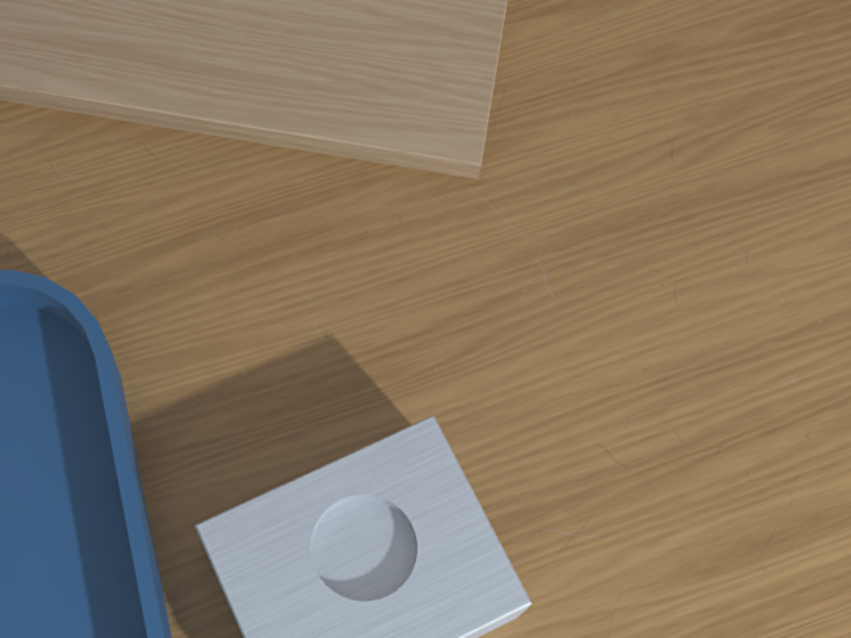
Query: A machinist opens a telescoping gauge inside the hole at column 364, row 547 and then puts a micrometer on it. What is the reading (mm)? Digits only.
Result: 27
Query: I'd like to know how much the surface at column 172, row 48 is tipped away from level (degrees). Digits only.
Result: 0
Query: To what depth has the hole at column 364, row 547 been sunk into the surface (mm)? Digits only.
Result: 6
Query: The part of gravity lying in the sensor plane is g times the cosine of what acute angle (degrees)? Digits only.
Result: 69
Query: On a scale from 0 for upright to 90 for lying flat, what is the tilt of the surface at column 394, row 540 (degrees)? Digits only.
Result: 90
